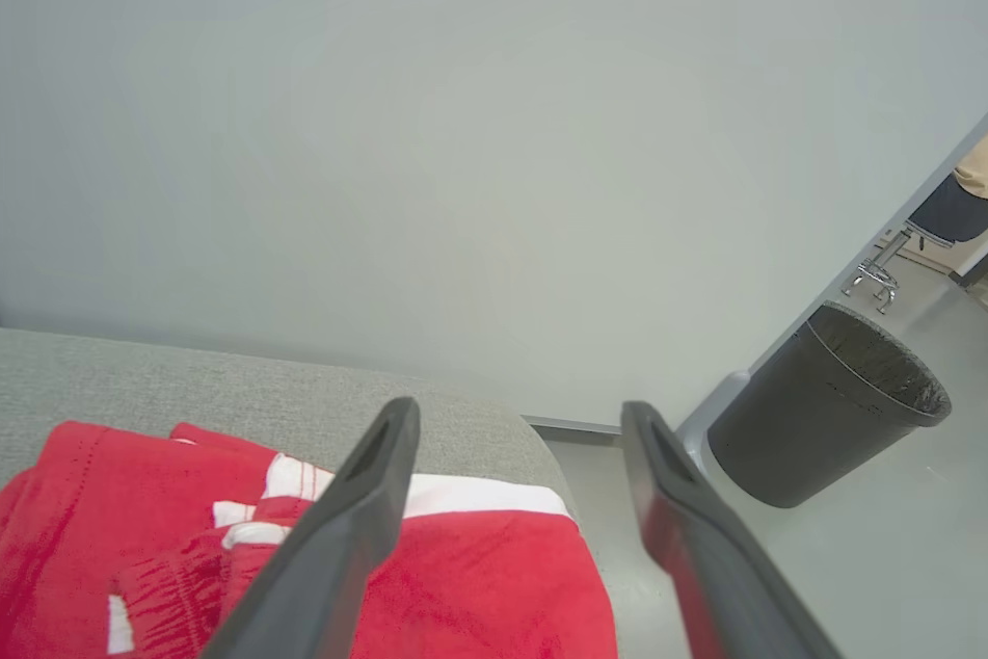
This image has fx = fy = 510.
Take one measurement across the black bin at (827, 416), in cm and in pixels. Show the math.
True span ≈ 40.1 cm
Opposite edges: (750, 494), (901, 343)
Span in the image = √((901 − 750)² + (494 − 343)²) = 214 px
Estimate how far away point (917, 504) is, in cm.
111.5
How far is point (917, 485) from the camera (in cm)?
116.3
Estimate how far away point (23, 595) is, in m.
0.168
